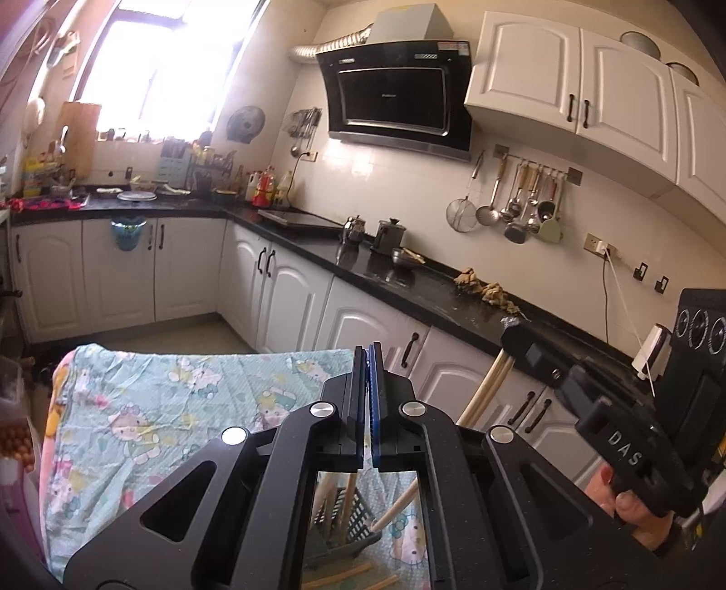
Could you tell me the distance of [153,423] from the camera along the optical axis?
1.116ft

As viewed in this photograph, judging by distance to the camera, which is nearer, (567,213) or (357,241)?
(567,213)

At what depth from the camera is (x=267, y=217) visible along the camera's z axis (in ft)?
4.295

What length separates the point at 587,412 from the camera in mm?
83

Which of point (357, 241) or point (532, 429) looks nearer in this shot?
point (532, 429)

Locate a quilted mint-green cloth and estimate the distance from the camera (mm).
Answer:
(150, 400), 379 mm

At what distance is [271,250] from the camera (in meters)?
1.194

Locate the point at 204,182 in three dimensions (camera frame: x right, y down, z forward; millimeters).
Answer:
(-1042, -702, 1540)

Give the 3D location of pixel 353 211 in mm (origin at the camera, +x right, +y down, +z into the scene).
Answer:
(-50, -452, 1586)

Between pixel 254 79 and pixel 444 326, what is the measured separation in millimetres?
2096

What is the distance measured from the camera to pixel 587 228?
0.898 m

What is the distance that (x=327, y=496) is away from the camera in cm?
25.2

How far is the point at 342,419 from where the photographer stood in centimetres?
7.5

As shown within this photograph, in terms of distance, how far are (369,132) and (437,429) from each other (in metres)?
1.574

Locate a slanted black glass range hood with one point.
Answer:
[395, 95]

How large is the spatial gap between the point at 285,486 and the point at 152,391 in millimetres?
544

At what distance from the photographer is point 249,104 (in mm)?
1604

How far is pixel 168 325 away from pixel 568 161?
2.214 meters

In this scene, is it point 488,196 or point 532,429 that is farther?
point 488,196
